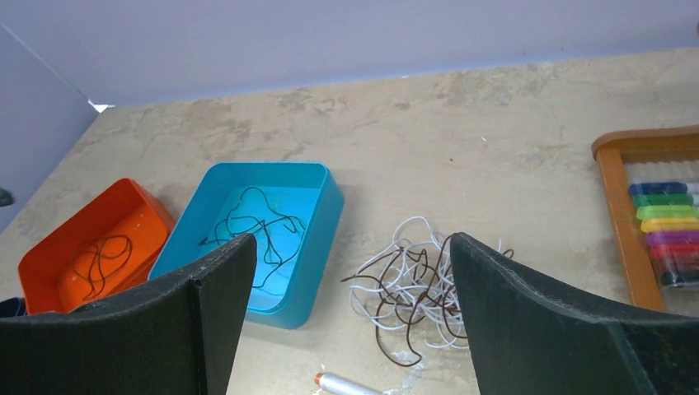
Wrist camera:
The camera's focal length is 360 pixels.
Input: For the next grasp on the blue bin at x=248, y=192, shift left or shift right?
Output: left
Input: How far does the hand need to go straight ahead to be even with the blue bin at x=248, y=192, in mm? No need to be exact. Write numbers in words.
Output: two hundred fifty-one millimetres
